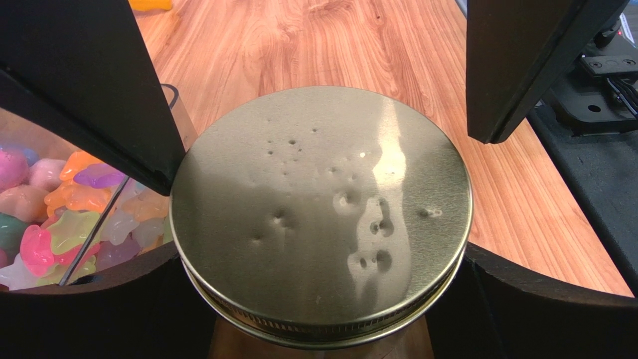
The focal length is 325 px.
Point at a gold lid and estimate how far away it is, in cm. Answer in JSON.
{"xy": [322, 217], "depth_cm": 7.9}
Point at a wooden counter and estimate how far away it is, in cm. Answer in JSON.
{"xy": [337, 45], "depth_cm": 25.7}
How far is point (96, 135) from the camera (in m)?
0.068
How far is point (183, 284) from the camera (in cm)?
9.6
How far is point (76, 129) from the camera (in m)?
0.064
